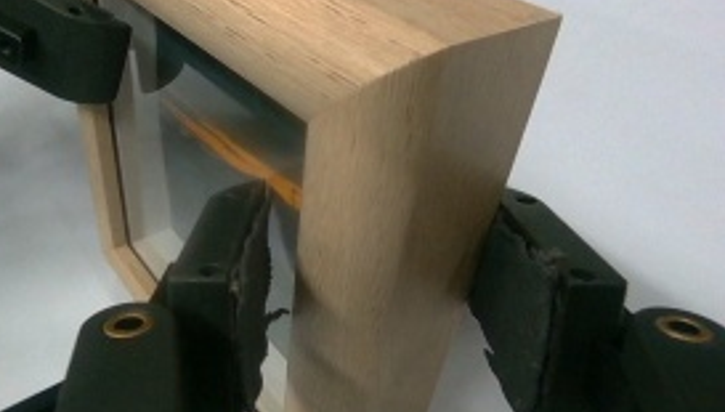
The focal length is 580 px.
Question: What is the distance between the camera and the spot at (630,405) in metres? Roughly is fine.
Answer: 0.07 meters.

Question: From the camera, how far is the spot at (537,104) in metres? Roughly is fine.
Answer: 0.22 meters.

Question: The spot at (136,94) nearer to the lens than the spot at (484,200)? True or false?
Answer: False.

